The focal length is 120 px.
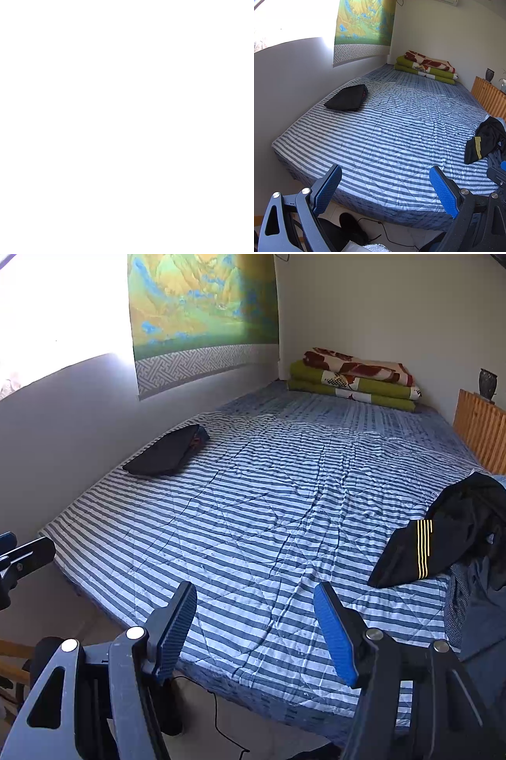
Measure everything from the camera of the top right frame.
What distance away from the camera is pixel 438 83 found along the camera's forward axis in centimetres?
132.7

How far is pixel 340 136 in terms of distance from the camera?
470 mm

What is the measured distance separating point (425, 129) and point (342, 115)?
409 mm

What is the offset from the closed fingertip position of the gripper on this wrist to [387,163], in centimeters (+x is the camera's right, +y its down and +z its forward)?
(1.9, 8.3, 25.3)

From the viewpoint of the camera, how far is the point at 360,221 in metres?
0.510

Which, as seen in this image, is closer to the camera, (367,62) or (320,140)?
(320,140)

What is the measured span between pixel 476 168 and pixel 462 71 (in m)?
1.963

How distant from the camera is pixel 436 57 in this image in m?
1.623

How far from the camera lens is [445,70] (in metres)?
1.349

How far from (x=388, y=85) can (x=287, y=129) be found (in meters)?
0.825

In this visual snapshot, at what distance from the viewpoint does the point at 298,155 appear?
37.6 centimetres

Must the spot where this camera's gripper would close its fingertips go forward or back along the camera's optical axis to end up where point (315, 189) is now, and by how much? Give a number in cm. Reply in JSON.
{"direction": "back", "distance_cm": 5.5}

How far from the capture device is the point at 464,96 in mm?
1100

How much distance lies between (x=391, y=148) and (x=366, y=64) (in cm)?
113.1

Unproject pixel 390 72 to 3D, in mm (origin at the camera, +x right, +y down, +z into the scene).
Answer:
(136, -718, 1470)

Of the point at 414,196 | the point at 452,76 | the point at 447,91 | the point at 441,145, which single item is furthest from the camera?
the point at 452,76

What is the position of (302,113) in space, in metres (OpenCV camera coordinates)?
(-0.453, -0.078, 0.592)

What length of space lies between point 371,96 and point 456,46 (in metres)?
1.844

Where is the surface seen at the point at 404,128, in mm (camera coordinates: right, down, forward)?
(109, 10, 528)

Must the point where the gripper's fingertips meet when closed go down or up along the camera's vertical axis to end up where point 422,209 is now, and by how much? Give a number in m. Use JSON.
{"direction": "down", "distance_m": 0.190}

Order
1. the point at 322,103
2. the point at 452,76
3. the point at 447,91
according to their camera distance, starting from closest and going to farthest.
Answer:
the point at 322,103
the point at 447,91
the point at 452,76

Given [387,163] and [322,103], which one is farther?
[322,103]

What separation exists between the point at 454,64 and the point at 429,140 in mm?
1891

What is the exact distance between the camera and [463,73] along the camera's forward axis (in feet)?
5.117

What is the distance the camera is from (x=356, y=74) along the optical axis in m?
1.101

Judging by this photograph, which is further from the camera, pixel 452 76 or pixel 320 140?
pixel 452 76

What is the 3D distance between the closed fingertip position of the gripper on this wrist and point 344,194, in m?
0.267
